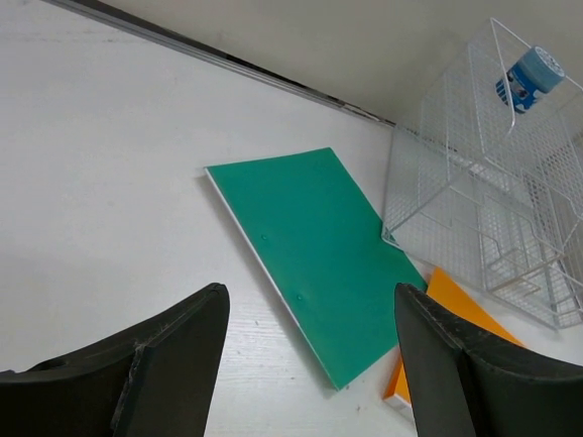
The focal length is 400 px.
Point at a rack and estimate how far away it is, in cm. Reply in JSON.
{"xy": [507, 199], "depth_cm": 86.1}
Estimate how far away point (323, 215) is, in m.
0.571
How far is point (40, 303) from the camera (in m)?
0.354
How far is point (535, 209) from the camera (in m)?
0.889
